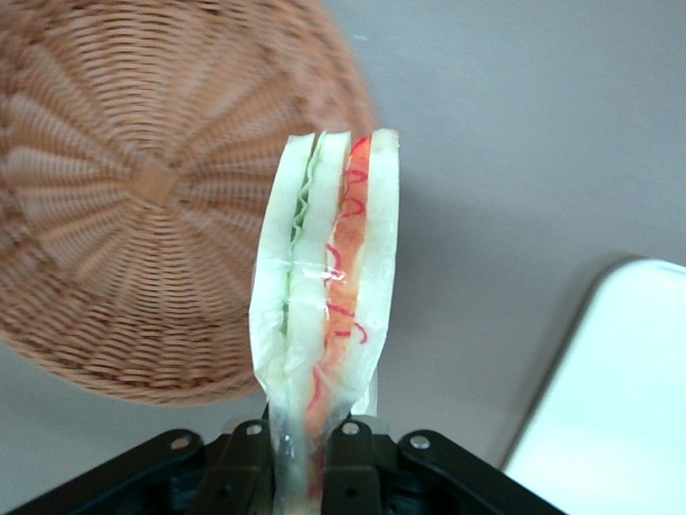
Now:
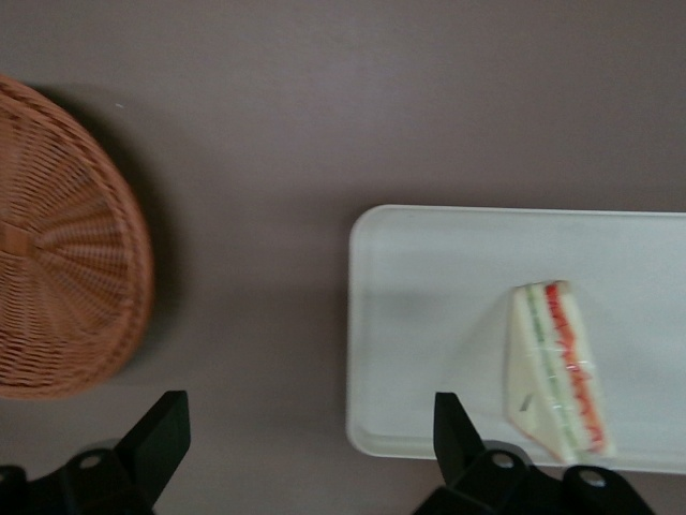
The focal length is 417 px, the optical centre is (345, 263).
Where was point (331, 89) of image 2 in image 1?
[652, 93]
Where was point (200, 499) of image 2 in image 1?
out of view
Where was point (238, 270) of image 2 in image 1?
[435, 288]
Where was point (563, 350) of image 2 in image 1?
out of view
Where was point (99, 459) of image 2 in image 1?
on the gripper
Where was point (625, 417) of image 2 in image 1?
out of view
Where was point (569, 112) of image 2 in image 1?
out of view
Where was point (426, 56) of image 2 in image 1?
out of view
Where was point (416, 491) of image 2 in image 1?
out of view
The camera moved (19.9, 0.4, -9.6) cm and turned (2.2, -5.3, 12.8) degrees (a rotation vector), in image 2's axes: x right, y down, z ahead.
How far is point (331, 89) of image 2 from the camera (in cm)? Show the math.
Same point in image 1: (652, 93)
Lens distortion: small
Without the rotation = (652, 93) rotated by (-2.2, 5.3, -12.8) degrees = (661, 29)
Shift in x = 661 - 331 = 330 px
Pixels from centre = 661 - 345 = 316 px
Depth = (focal length · move right - pixels from centre · move ahead) / shift = (417 · 19.9 - 316 · (-9.6)) / 330 = (8298.3 - (-3033.6)) / 330 = 11331.9 / 330 = 34.3 cm
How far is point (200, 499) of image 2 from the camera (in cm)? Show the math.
Same point in image 1: out of view, so can't triangulate
Depth ≈ 48.3 cm
